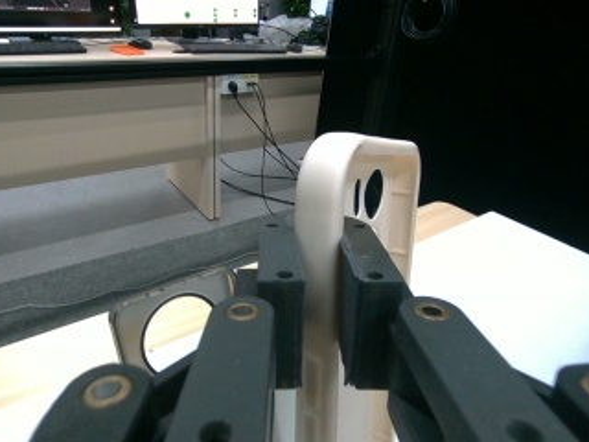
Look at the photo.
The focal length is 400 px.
(1) Of the point at (173, 46) and the point at (280, 264), which one is farther from the camera?
Solution: the point at (173, 46)
(2) Of the point at (24, 330) and the point at (230, 229), which one is farther from the camera?
Solution: the point at (230, 229)
(3) Of the point at (175, 332) and the point at (442, 129), which one is farther from the camera?
Solution: the point at (442, 129)
(4) What's the z-distance of the point at (122, 179) from the camera? (in meters)
Solution: around 2.15 meters
(5) The point at (24, 330) and the point at (280, 264): distance? (in meters)
Solution: around 1.44 meters
